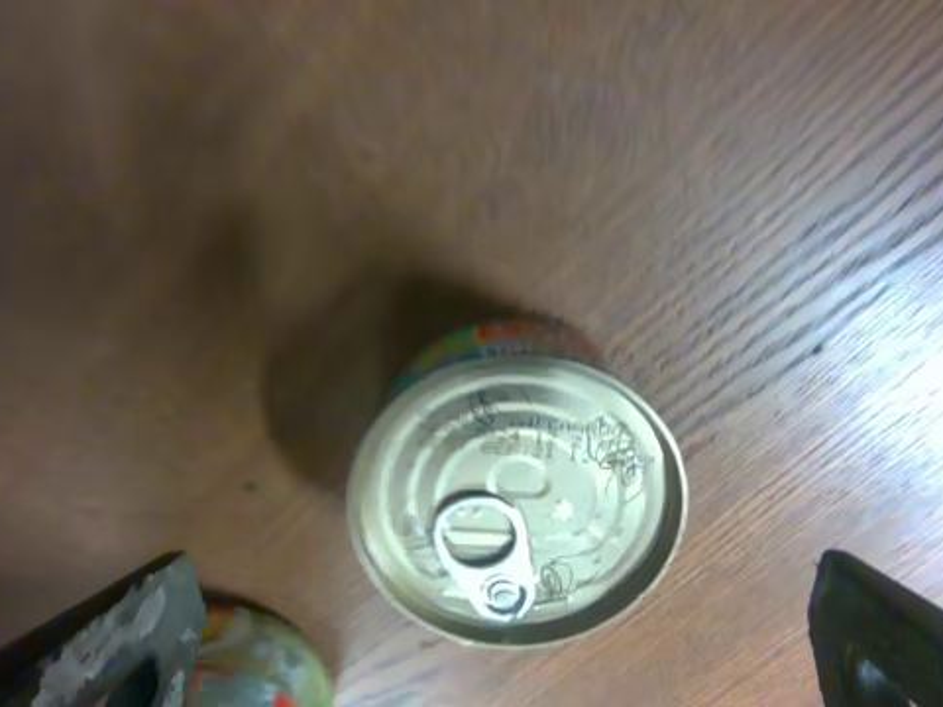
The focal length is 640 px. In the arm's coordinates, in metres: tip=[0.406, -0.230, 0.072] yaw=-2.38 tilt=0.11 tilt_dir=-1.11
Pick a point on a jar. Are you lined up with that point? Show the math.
Jar: pixel (262, 668)
Where the gripper would land: (504, 440)
Offset right in the image ≈ -0.067 m
Offset up in the image ≈ -0.076 m
Image right, in the arm's axes = (cos(yaw), sin(yaw)) = (cos(-2.38), sin(-2.38)) = (-0.724, -0.690)
Image up, in the arm's axes = (-sin(yaw), cos(yaw)) = (0.690, -0.724)
Move = offset right * image right + offset up * image up = -0.067 * (-0.724, -0.690) + (-0.076) * (0.690, -0.724) = (-0.004, 0.101) m
New position = tip + move = (0.406, -0.230) + (-0.004, 0.101) = (0.402, -0.129) m
Length of the move = sqrt((-0.004)^2 + 0.101^2) = 0.101 m
Lined up (within 0.02 m)? 0.101 >= 0.02, so no
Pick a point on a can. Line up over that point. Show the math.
Can: pixel (517, 501)
Where the gripper would land: (504, 440)
Offset right in the image ≈ 0.003 m
Offset up in the image ≈ -0.014 m
Image right, in the arm's axes = (cos(yaw), sin(yaw)) = (cos(-2.38), sin(-2.38)) = (-0.724, -0.690)
Image up, in the arm's axes = (-sin(yaw), cos(yaw)) = (0.690, -0.724)
Move = offset right * image right + offset up * image up = 0.003 * (-0.724, -0.690) + (-0.014) * (0.690, -0.724) = (-0.012, 0.008) m
New position = tip + move = (0.406, -0.230) + (-0.012, 0.008) = (0.394, -0.222) m
Length of the move = sqrt((-0.012)^2 + 0.008^2) = 0.014 m
Lined up before moving (within 0.02 m)? 0.014 < 0.02, so yes
